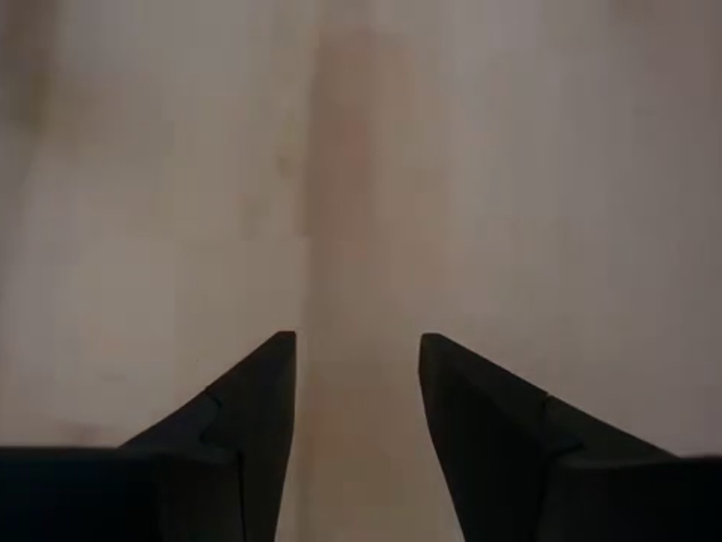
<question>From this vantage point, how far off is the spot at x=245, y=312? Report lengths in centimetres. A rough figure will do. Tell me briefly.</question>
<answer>Its depth is about 16 centimetres.</answer>
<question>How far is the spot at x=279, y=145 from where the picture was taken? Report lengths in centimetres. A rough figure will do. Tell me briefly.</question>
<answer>Maybe 17 centimetres.</answer>
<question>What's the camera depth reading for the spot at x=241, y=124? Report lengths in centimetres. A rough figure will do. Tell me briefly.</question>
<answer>Somewhere near 17 centimetres.</answer>
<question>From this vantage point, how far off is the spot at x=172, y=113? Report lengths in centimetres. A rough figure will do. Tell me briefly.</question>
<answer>Around 17 centimetres.</answer>
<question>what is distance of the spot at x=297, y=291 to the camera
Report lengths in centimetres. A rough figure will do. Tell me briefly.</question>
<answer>About 16 centimetres.</answer>
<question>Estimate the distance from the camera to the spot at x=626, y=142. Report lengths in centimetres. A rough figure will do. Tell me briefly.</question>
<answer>It's about 16 centimetres away.</answer>
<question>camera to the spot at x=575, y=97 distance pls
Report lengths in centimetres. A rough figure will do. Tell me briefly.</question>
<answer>It's 16 centimetres away.</answer>
